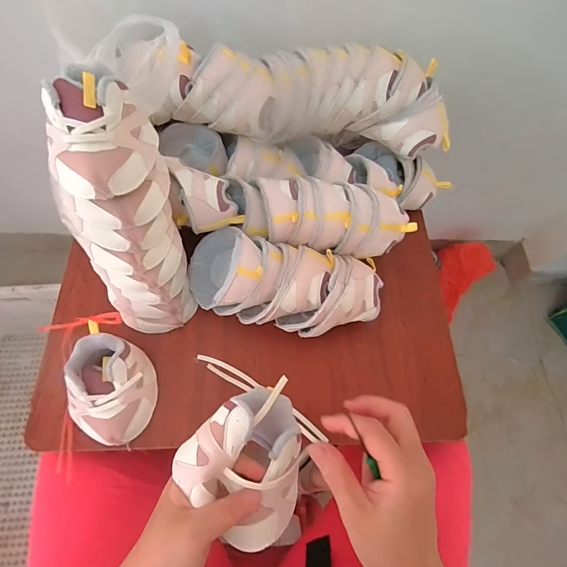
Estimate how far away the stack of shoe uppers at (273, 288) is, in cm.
47.6
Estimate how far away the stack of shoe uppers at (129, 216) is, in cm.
39.9
